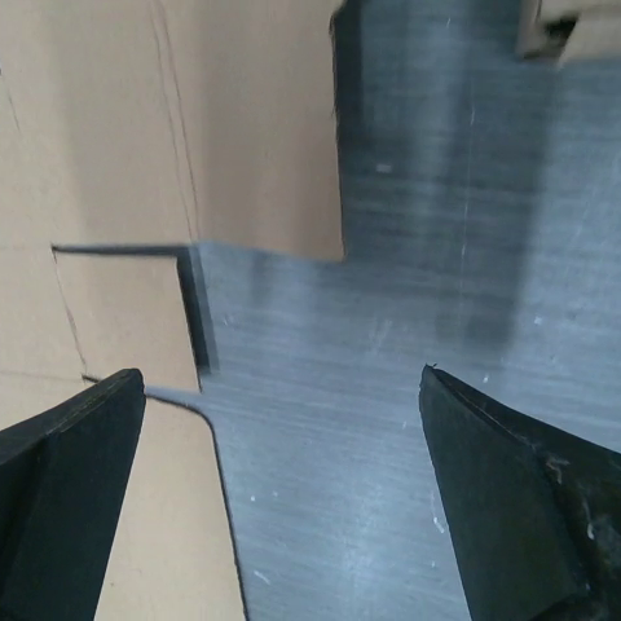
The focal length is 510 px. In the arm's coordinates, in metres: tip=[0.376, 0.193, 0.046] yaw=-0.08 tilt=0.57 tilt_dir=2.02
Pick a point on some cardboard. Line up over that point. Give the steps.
Cardboard: pixel (597, 29)
Going straight down, the gripper lands at: (306, 332)
Error right in the picture: about 0.059 m
Error up in the picture: about 0.085 m
Picture right, in the arm's axes = (cos(yaw), sin(yaw)) = (cos(-0.08), sin(-0.08)) = (0.997, -0.080)
Picture up, in the arm's axes = (-sin(yaw), cos(yaw)) = (0.080, 0.997)
Move = error right * picture right + error up * picture up = 0.059 * (0.997, -0.080) + 0.085 * (0.080, 0.997) = (0.066, 0.080) m
Target = tip + move = (0.376, 0.193) + (0.066, 0.080) = (0.442, 0.273) m
Length of the move = sqrt(0.066^2 + 0.080^2) = 0.104 m
Lined up before moving (within 0.02 m)? 0.104 >= 0.02, so no
